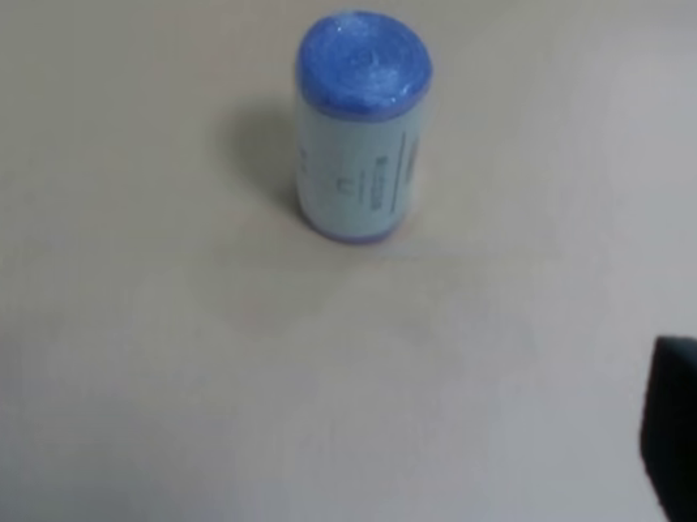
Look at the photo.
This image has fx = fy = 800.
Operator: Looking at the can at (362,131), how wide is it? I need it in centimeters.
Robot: 5.8
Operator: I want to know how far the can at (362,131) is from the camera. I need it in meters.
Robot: 0.351
